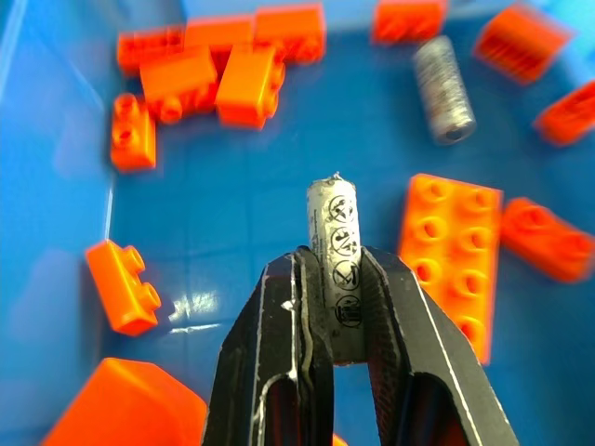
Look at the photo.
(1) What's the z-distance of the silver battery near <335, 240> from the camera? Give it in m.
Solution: 0.088 m
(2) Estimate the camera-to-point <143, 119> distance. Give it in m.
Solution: 0.153 m
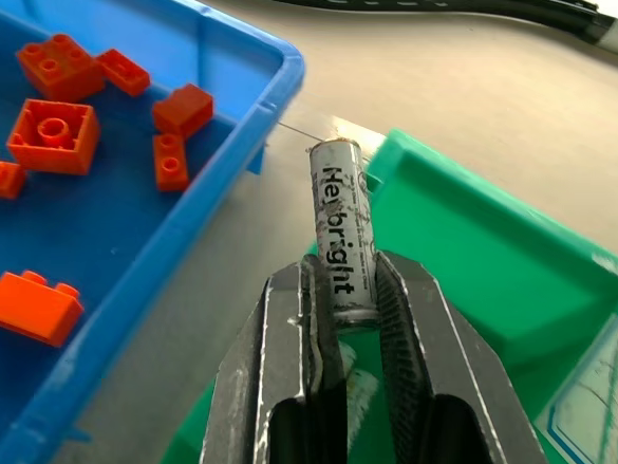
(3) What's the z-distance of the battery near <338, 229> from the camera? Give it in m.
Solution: 0.098 m
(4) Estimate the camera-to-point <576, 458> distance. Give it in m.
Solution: 0.121 m
